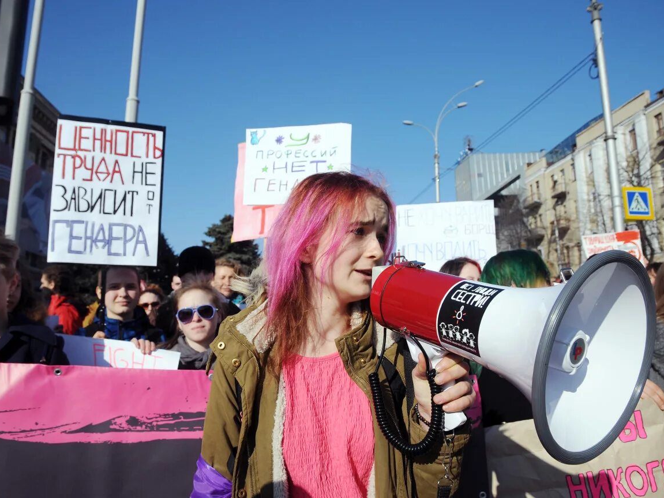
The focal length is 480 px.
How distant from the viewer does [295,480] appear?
1356mm

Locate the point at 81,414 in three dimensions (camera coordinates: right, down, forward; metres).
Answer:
(-1.04, 0.69, 2.04)

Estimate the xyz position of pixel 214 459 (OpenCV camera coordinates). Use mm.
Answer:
(-330, 594, 1374)

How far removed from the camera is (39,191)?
68.9 ft

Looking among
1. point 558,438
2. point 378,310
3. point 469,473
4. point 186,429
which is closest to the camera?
point 558,438

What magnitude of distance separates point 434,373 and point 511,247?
3433cm

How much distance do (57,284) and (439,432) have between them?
452 centimetres

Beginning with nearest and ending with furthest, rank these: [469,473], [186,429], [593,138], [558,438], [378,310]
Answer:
[558,438], [378,310], [469,473], [186,429], [593,138]

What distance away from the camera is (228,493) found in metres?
1.39

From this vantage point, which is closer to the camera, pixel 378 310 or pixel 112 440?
pixel 378 310

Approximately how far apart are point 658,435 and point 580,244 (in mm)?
31701

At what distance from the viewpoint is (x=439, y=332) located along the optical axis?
3.90 ft

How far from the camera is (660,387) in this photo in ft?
7.13

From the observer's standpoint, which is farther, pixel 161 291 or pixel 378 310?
pixel 161 291

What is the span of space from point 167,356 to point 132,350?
0.18 meters

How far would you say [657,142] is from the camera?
1017 inches

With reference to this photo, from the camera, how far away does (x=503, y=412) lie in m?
1.97

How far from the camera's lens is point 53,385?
205 cm

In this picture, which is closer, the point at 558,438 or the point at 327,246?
the point at 558,438

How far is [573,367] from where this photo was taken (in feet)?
3.46

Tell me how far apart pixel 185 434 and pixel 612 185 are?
30.3ft

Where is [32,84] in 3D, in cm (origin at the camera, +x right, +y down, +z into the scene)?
(-331, -182, 541)

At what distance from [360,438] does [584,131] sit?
36.6 meters
